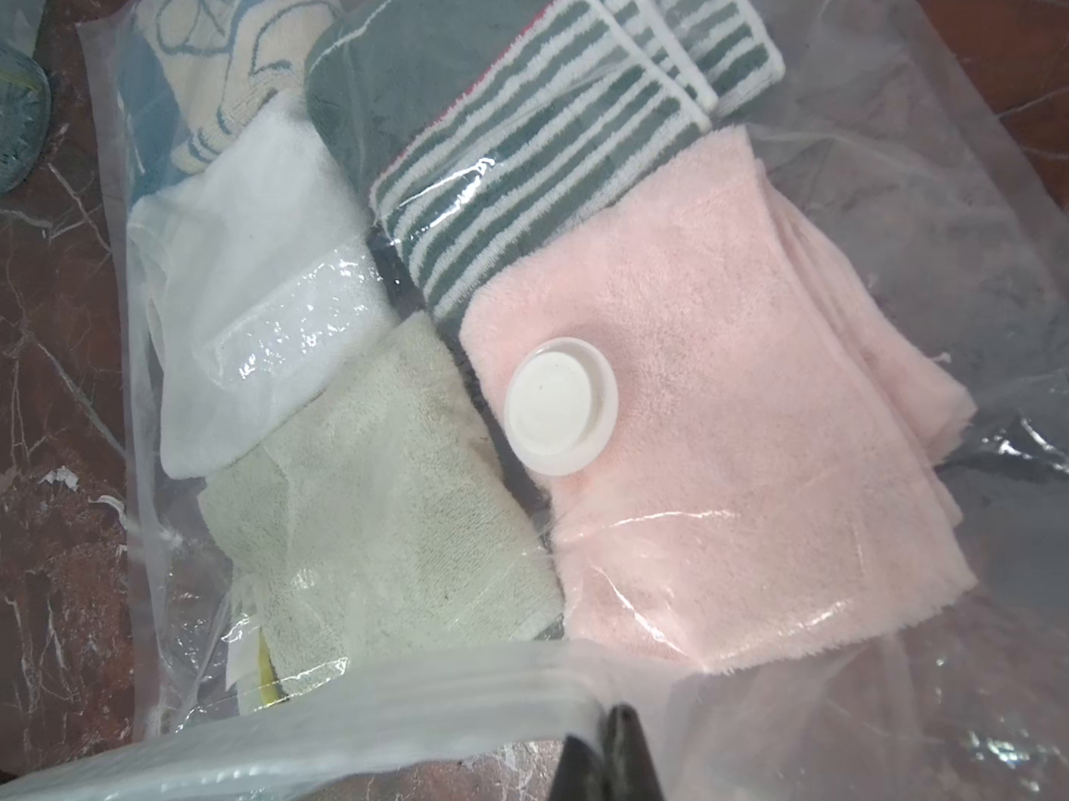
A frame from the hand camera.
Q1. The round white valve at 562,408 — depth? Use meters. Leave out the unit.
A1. 0.169

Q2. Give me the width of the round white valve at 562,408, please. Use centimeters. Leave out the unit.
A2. 3.8

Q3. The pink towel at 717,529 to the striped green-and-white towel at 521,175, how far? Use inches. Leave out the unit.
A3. 6.3

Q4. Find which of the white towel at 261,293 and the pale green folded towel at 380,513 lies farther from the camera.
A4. white towel

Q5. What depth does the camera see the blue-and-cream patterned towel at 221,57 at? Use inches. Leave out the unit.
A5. 12.6

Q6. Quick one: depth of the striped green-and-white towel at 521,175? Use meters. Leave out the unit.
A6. 0.218

